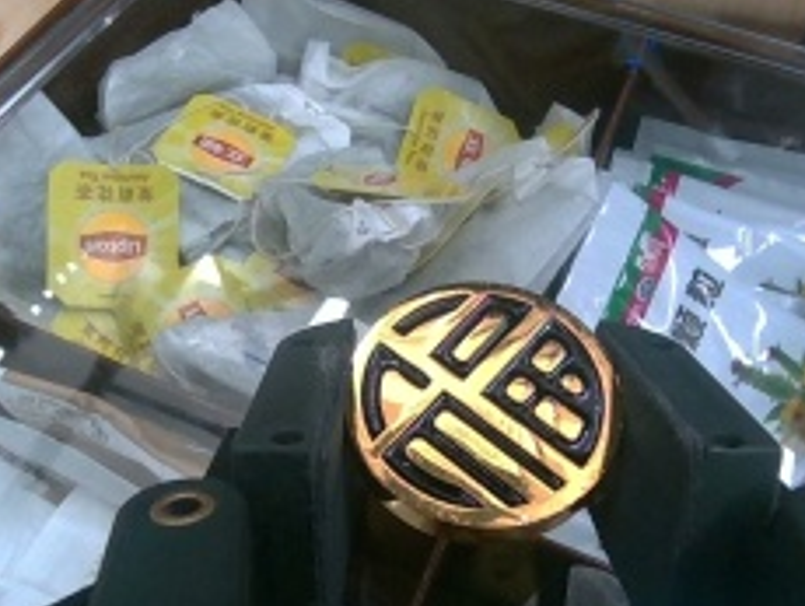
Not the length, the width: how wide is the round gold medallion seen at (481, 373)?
1.2 inches
